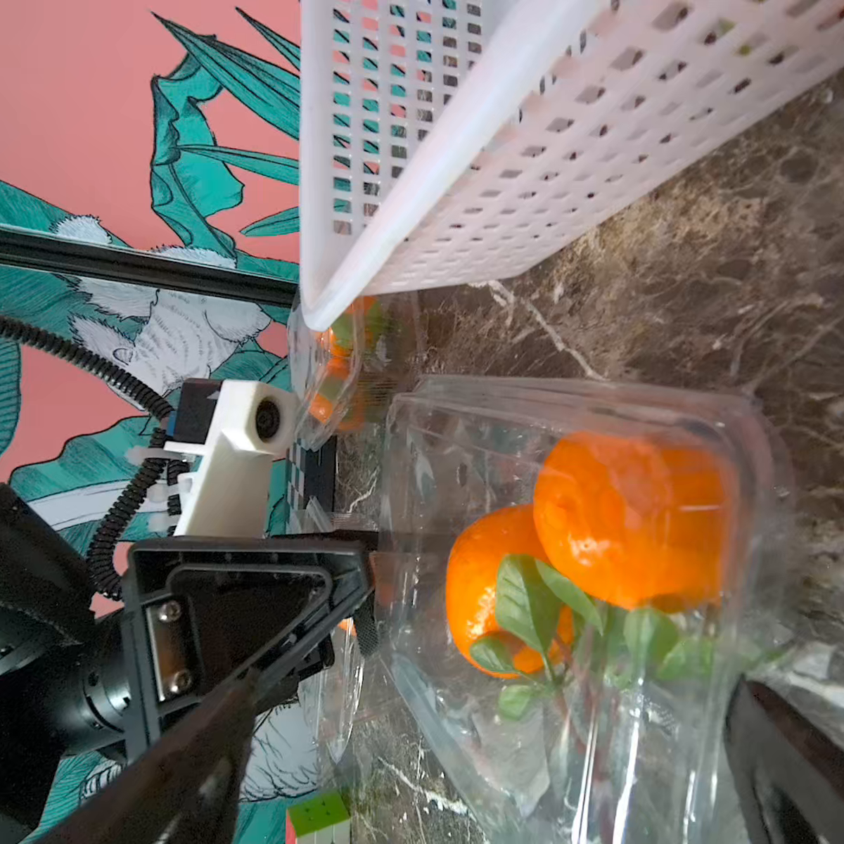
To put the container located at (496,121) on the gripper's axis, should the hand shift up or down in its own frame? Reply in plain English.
For pointing at the container located at (496,121), the required vertical shift in the tool frame is up.

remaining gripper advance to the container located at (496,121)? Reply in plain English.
Counting only the direction the gripper points, the container located at (496,121) is ahead of the jaw tips by 0.037 metres.

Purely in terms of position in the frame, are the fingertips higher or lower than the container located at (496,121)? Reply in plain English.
The fingertips are lower in the frame.

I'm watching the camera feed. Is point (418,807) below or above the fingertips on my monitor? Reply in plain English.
In the camera image, point (418,807) is below the fingertips.

